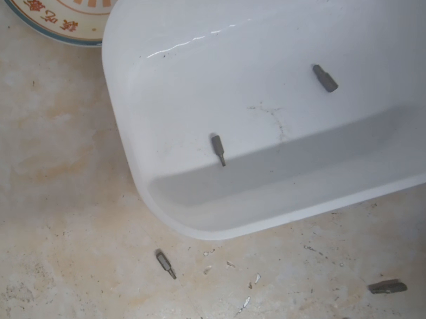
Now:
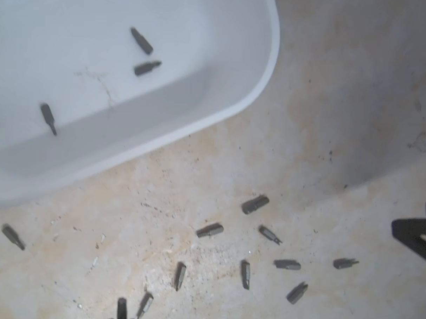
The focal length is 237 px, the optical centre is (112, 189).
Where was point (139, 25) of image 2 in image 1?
[323, 63]
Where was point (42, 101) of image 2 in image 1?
[212, 132]
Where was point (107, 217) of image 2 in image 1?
[266, 257]
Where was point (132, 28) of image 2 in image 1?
[314, 66]
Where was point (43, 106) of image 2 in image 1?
[214, 137]
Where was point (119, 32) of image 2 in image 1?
[299, 69]
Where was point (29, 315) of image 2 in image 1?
out of view
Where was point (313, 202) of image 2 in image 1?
out of view
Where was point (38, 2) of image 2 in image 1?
[217, 40]
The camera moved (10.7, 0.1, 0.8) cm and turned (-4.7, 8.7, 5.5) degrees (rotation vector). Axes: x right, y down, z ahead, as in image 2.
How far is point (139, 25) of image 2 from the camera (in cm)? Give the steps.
In image 1: (323, 63)
Lens distortion: small, but non-square pixels can throw off triangulation
Depth ≈ 20.3 cm
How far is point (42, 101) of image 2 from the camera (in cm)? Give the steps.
In image 1: (212, 132)
Lens distortion: small, but non-square pixels can throw off triangulation
Depth ≈ 20.1 cm
